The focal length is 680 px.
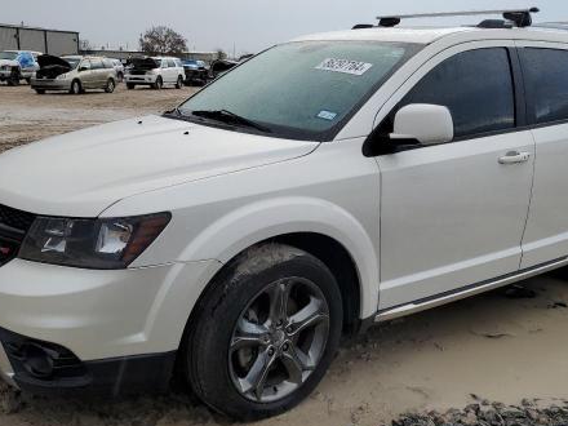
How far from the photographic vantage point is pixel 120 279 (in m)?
2.76

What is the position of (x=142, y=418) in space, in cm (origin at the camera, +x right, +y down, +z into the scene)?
(-68, 100, 333)

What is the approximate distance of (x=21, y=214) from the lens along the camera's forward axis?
3005 mm

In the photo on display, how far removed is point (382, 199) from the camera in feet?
11.3

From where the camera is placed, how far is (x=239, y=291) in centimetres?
299

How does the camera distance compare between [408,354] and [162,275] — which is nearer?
[162,275]

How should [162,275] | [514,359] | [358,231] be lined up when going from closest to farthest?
[162,275], [358,231], [514,359]

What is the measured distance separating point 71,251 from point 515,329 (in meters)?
3.06

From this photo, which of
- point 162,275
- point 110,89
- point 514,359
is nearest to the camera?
point 162,275

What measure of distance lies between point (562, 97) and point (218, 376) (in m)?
2.93

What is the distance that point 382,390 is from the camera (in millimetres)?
3686

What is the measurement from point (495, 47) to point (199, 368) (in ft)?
8.53

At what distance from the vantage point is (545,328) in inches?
180

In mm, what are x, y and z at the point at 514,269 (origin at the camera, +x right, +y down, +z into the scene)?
(1437, 350, 4192)

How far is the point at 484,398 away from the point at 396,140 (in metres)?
1.48

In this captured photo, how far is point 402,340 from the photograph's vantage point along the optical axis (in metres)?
4.34

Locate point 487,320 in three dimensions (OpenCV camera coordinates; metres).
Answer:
(1.42, 0.75, 4.69)

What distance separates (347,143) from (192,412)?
60.6 inches

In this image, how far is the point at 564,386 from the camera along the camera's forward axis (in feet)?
12.5

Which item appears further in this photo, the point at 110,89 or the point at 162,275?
the point at 110,89

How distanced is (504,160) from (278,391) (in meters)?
1.86

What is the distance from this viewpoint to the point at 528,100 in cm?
419

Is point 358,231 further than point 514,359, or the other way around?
point 514,359
